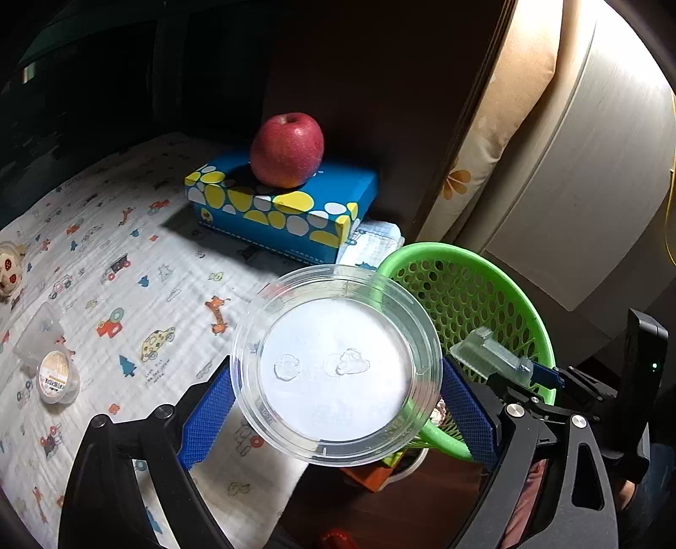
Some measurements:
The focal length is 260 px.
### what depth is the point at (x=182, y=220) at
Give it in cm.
About 34.3 centimeters.

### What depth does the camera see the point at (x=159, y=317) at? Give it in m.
I'd estimate 0.241 meters.

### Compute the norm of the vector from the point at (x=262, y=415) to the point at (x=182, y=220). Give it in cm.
35.4 centimeters or so.

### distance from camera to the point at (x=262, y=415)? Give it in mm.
Close to 106 millimeters.

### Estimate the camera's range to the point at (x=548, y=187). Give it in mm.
The camera is 402 millimeters from the point at (x=548, y=187).

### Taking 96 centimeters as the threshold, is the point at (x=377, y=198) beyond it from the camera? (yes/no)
no

